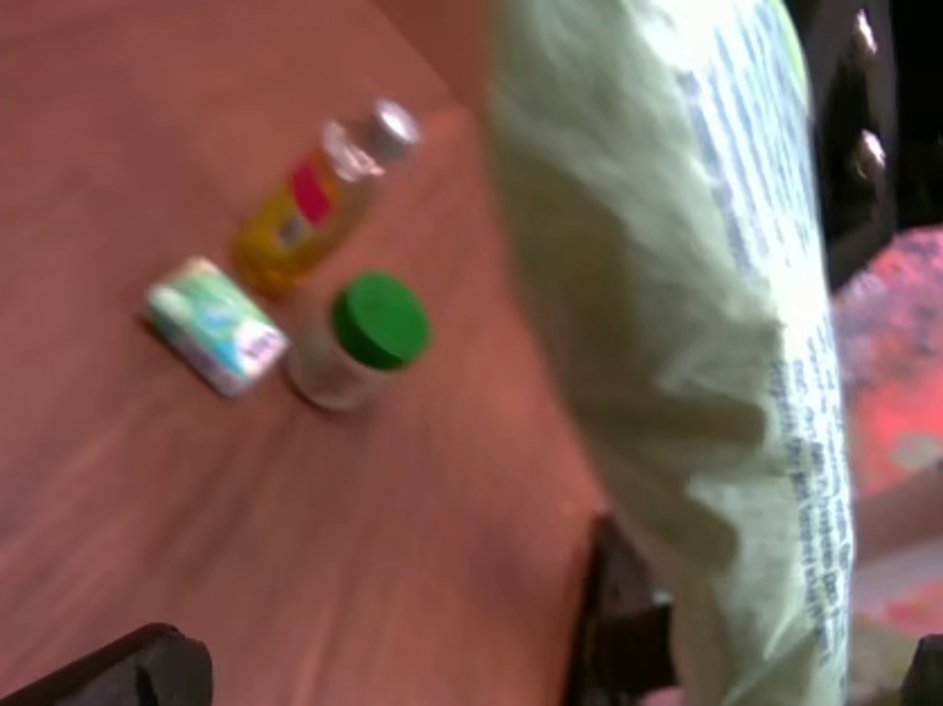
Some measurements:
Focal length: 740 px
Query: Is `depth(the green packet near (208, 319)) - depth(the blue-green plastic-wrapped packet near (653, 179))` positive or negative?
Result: positive
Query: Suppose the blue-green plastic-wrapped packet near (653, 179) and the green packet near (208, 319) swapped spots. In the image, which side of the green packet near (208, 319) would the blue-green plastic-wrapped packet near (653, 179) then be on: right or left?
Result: left
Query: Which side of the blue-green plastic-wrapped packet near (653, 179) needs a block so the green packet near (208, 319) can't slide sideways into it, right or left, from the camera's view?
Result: left
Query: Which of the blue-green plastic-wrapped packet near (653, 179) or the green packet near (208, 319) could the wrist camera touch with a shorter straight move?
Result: the blue-green plastic-wrapped packet
